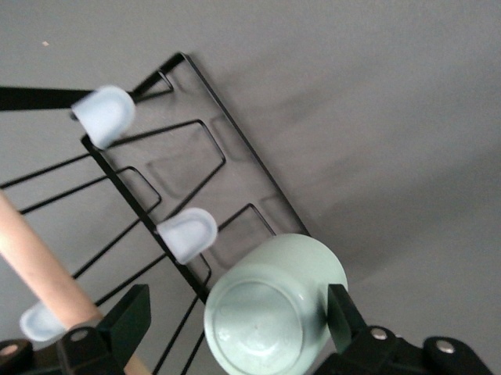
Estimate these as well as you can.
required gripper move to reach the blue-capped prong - left: 1.8 centimetres / up: 4.3 centimetres / back: 2.3 centimetres
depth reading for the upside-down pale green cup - 14.4 centimetres
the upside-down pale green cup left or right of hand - right
